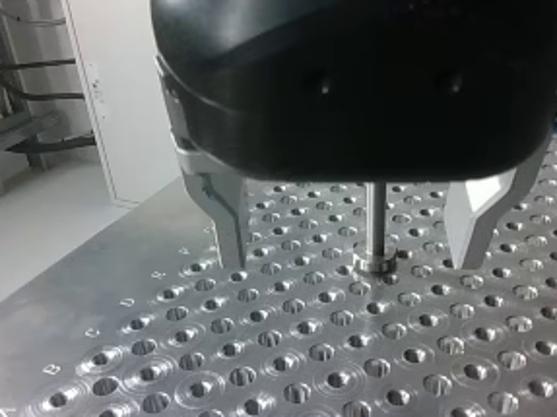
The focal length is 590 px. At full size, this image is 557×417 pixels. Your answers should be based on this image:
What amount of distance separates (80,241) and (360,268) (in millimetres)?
1502

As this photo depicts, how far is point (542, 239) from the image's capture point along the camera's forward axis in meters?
0.258

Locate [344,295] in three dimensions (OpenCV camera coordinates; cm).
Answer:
(2.6, 3.5, 23.2)

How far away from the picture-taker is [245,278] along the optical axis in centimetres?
24.7

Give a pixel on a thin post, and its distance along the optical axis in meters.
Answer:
(379, 222), 0.239 meters

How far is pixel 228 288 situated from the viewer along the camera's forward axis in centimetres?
24.2

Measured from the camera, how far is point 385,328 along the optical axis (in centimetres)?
21.3

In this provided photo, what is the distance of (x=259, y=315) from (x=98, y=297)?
0.223 ft

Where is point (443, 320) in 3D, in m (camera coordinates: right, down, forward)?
(0.061, 0.042, 0.214)

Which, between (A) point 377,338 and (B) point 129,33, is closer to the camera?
(A) point 377,338

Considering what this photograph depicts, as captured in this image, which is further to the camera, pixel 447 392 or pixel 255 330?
pixel 255 330

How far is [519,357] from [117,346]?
141 mm

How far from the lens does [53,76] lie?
1939 millimetres

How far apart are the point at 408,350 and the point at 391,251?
61 mm

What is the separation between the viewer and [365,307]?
0.736 ft

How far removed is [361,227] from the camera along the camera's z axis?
278mm

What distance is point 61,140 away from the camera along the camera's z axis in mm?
2001

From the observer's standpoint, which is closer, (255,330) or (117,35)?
(255,330)
